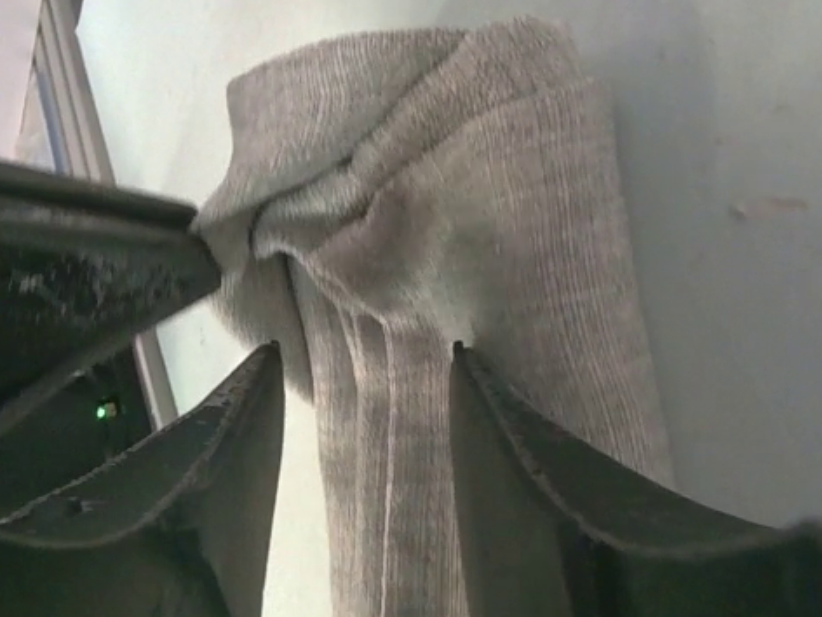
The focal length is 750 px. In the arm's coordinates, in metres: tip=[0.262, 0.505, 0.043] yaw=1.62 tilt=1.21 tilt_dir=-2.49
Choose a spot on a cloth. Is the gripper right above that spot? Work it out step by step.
Cloth: pixel (415, 229)
Where the gripper would land: (389, 355)
Error right in the picture ≈ 0.019 m
Error up in the picture ≈ 0.024 m
Picture right, in the arm's axes = (cos(yaw), sin(yaw)) = (cos(1.62), sin(1.62)) = (-0.049, 0.999)
Picture up, in the arm's axes = (-sin(yaw), cos(yaw)) = (-0.999, -0.049)
Move = error right × picture right + error up × picture up = 0.019 × (-0.049, 0.999) + 0.024 × (-0.999, -0.049) = (-0.025, 0.018) m
New position = tip + move = (0.262, 0.505) + (-0.025, 0.018) = (0.237, 0.523) m
Length of the move = √((-0.025)² + 0.018²) = 0.031 m
Lined up (within 0.02 m)? 0.031 ≥ 0.02, so no
